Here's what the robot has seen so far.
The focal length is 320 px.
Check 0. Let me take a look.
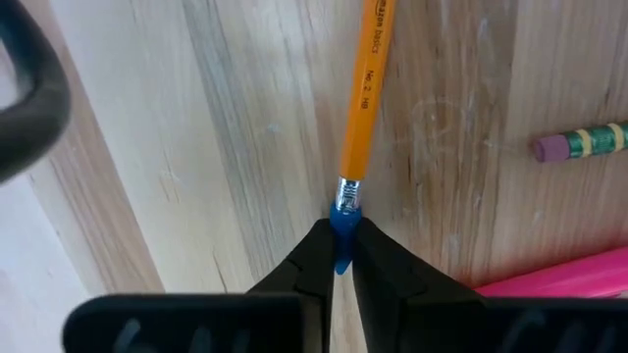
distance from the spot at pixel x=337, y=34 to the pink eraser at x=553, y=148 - 2.6 inches
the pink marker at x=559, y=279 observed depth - 3.8 inches
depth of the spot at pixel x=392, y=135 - 3.6 inches
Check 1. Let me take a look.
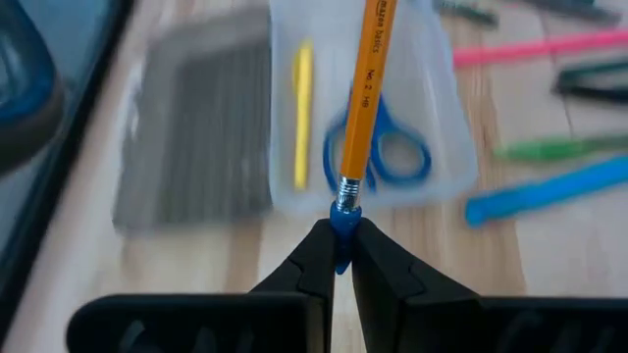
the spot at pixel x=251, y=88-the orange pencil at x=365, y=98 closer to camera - the orange pencil at x=365, y=98
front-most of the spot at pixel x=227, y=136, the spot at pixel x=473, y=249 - the spot at pixel x=473, y=249
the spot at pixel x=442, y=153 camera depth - 9.0 inches
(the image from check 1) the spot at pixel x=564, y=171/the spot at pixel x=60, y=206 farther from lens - the spot at pixel x=60, y=206
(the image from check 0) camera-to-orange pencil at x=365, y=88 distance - 3.2 inches
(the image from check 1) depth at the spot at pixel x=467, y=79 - 9.9 inches
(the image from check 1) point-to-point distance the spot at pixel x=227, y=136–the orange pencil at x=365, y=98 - 8.8 inches
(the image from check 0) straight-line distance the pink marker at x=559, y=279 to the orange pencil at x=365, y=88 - 3.3 inches
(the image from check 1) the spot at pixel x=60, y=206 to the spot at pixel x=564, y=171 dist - 17.1 inches
